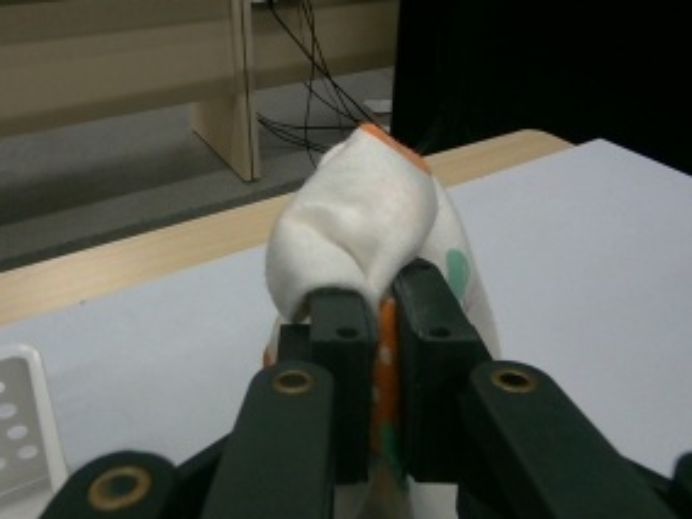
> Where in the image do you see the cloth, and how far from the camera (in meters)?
359,218, 0.105 m
